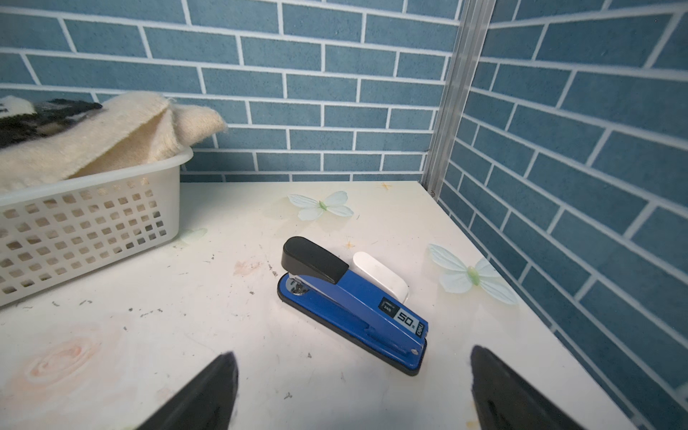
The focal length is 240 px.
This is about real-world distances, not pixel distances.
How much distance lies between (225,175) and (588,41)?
0.535m

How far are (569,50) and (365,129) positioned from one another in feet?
0.932

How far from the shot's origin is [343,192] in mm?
444

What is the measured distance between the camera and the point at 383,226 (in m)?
0.367

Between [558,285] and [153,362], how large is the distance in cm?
41.6

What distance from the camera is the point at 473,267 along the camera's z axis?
1.024 ft

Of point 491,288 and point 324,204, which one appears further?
point 324,204

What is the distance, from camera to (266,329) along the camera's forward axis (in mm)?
220

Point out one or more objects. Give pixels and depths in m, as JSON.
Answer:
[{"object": "folded cream cloth", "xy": [111, 126], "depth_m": 0.238}, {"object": "small white block", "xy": [379, 276], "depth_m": 0.233}, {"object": "blue stapler", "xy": [353, 301], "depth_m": 0.200}]

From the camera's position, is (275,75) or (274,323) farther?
(275,75)

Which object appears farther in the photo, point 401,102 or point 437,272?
point 401,102

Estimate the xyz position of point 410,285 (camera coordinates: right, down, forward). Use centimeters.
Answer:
(7.4, 7.0, 27.7)

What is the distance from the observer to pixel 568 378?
0.209 m

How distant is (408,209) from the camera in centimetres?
41.4

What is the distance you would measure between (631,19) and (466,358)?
325 mm

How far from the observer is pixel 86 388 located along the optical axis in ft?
0.568

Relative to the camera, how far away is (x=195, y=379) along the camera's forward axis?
7.7 centimetres

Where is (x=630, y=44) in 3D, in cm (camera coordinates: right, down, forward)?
(26.0, -15.1, 22.0)
